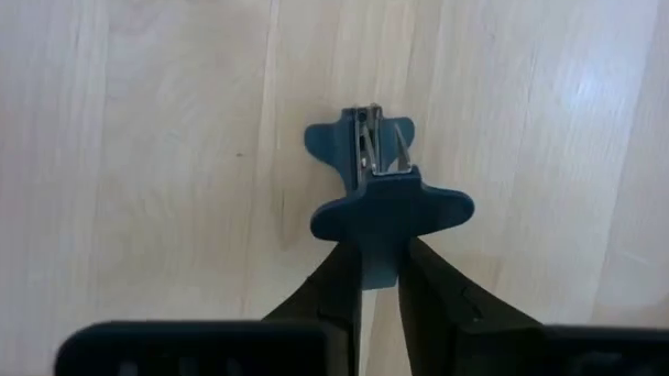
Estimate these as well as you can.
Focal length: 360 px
What's the distance from my viewpoint to the point at (580, 266)?
=> 145 millimeters
For this image, determine the depth of the point at (132, 132).
=> 111 millimeters
Tell me the distance from the viewpoint to the point at (583, 218).
=> 142 millimeters
